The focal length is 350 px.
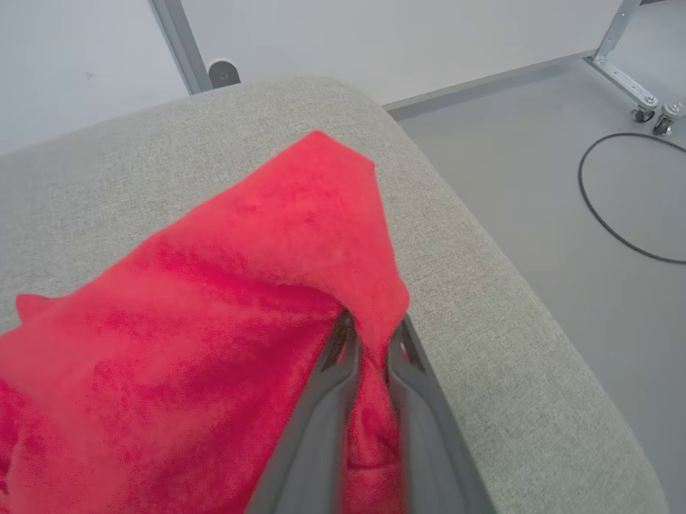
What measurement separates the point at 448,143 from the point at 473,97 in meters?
0.159

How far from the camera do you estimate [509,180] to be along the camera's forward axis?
0.663 m

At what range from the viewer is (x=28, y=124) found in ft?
1.513

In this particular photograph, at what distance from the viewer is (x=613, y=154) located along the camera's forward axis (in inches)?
26.45

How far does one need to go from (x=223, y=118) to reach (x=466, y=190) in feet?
1.566

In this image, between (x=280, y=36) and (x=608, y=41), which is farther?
(x=608, y=41)

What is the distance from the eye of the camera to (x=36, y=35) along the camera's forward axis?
1.298ft

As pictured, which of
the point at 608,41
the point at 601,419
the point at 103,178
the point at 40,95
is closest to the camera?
the point at 601,419

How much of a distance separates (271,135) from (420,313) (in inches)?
8.01

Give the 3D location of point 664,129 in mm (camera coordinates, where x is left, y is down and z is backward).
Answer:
(-674, -268, -674)

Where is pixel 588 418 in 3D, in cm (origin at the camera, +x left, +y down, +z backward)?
(-13.5, 8.9, -18.3)

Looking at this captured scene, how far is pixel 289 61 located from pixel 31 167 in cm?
39.5

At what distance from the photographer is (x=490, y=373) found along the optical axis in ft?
0.642

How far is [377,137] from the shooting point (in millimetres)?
311

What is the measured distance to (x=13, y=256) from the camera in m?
0.243

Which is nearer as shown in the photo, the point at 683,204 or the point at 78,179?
the point at 78,179

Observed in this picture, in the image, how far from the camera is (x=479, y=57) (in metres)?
0.717
